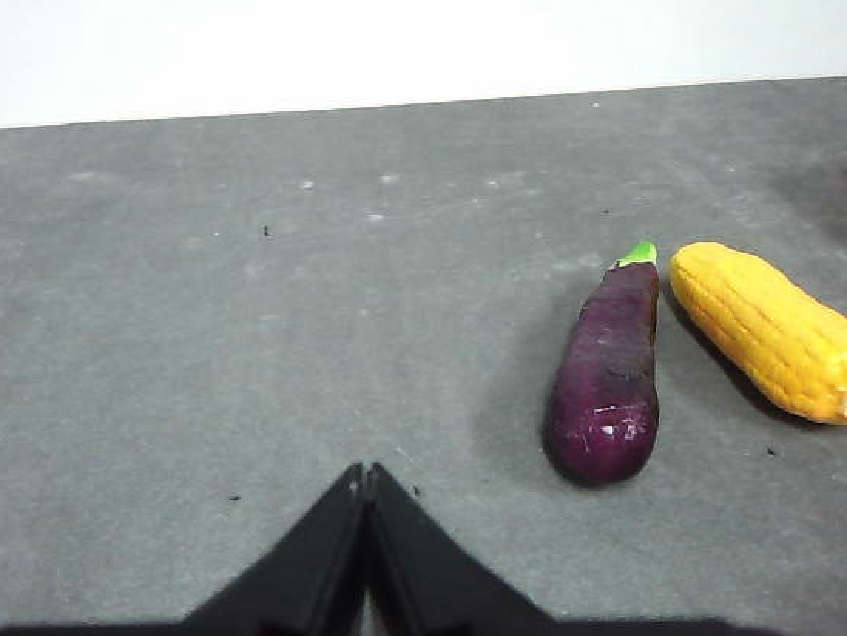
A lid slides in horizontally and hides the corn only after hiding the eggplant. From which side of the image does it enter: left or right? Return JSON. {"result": "left"}
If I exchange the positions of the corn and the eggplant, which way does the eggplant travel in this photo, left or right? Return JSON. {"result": "right"}
